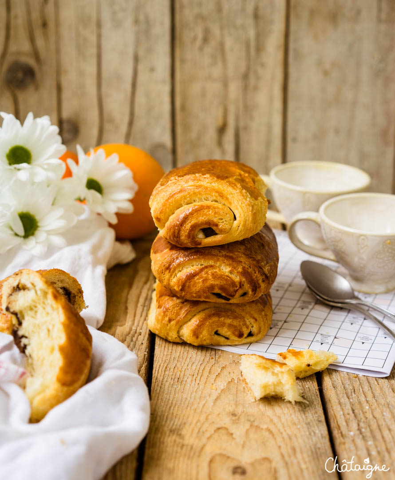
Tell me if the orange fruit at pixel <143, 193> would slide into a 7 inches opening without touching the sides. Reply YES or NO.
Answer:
YES
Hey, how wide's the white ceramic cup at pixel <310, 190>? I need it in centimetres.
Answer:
9.3
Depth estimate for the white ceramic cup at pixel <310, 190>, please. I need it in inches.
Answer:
26.3
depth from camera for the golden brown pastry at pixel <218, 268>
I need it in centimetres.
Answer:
52.6
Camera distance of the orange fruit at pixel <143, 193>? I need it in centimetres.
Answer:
67.2
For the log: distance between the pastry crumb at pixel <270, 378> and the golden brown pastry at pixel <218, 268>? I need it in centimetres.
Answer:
8.2
